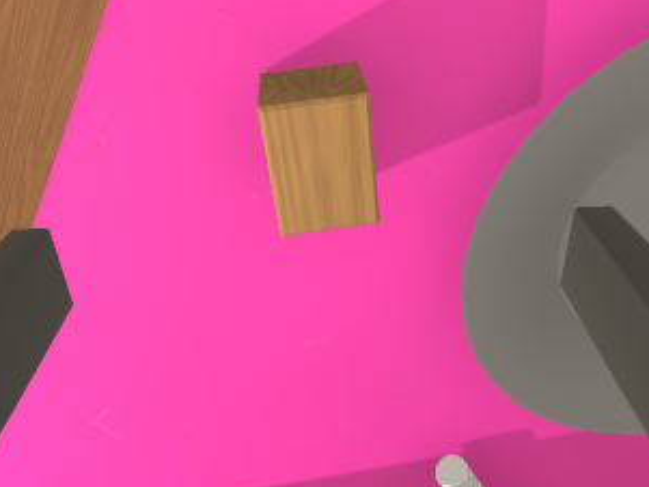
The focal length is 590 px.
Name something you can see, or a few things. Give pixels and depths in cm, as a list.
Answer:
- block (320,147): 16.3 cm

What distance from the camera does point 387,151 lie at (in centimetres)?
19.9

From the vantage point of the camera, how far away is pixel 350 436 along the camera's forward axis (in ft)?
0.92

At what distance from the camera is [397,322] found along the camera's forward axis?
242 millimetres

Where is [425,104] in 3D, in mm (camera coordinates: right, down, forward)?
(33, -46, 190)

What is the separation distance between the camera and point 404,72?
18.3 cm

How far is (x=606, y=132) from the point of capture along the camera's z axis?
0.616 feet

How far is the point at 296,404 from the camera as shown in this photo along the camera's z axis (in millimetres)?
265

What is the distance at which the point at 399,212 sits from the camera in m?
0.21

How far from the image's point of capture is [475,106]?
19.1cm
